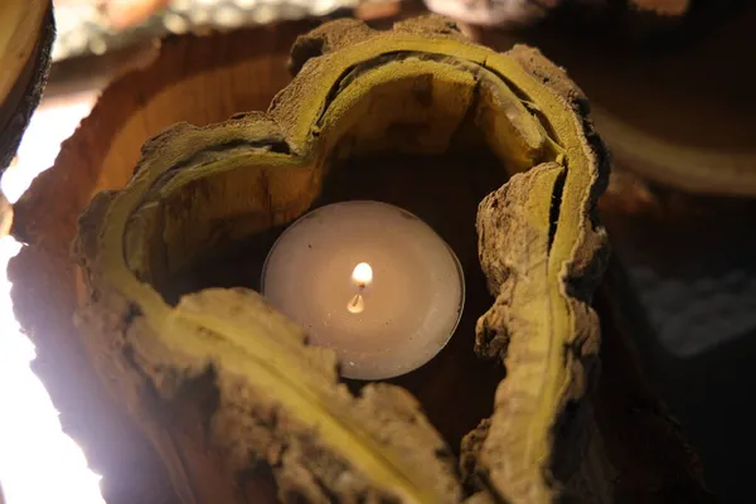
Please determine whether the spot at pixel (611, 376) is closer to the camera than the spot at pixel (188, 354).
nope
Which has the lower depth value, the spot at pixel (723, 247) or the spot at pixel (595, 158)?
the spot at pixel (595, 158)
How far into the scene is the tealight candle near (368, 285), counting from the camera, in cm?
22.0 centimetres
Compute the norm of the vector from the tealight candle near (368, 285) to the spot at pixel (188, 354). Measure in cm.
5.7 centimetres
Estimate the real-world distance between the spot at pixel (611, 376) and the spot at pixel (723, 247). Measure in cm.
4.9 centimetres
